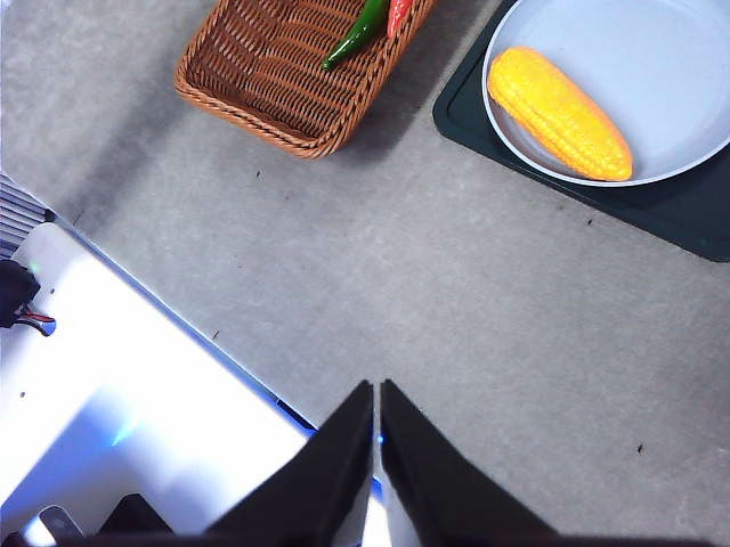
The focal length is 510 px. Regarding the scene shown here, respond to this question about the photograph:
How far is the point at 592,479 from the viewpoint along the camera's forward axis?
1.145 ft

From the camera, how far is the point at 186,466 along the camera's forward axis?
433 millimetres

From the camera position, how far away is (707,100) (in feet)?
1.250

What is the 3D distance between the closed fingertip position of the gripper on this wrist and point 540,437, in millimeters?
282

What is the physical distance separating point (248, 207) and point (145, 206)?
4.69 inches

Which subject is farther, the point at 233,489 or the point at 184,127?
the point at 184,127

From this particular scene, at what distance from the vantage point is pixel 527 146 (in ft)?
1.337

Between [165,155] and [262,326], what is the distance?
0.224 metres

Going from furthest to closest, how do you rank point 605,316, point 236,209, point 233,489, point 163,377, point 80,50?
point 80,50, point 236,209, point 163,377, point 233,489, point 605,316

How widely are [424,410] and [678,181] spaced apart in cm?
25.3

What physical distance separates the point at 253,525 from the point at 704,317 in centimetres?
37.6

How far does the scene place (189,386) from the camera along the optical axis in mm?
453

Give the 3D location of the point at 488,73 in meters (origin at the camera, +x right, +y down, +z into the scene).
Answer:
(0.092, -0.160, 0.416)

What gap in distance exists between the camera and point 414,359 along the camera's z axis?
406mm

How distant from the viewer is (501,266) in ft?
1.330

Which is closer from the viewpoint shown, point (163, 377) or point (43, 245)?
point (163, 377)

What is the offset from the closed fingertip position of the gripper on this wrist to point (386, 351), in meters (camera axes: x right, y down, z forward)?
(0.009, 0.035, 0.291)

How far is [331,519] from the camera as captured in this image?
0.068 meters

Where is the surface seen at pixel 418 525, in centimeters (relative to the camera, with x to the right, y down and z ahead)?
(0.6, 3.6, 7.3)

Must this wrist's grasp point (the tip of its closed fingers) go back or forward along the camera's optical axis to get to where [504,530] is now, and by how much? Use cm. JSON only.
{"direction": "back", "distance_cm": 5.8}

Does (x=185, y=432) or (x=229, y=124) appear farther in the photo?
(x=229, y=124)

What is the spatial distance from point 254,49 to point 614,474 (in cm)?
48.7

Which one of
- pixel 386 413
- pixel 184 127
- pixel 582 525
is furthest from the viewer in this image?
pixel 184 127

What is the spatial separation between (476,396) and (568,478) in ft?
0.265

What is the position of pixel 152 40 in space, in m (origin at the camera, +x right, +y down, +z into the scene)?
(-0.252, -0.264, 0.589)

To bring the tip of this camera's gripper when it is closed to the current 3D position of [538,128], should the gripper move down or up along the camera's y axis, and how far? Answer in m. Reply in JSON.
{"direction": "up", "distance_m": 0.137}

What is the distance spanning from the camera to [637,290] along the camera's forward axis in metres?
0.371
